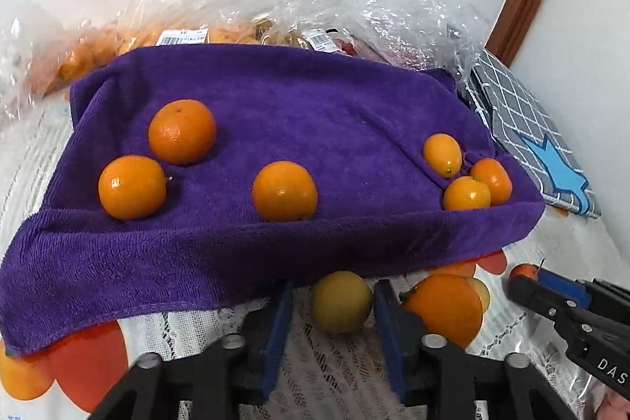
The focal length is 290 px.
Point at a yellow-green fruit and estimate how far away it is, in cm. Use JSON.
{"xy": [342, 301], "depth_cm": 10.6}
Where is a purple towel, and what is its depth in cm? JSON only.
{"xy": [268, 245], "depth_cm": 10.4}
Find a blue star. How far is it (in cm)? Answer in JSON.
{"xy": [560, 172], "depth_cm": 30.1}
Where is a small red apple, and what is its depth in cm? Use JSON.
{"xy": [523, 271], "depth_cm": 16.4}
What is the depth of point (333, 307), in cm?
10.6
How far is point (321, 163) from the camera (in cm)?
18.8
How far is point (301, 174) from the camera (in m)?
0.138
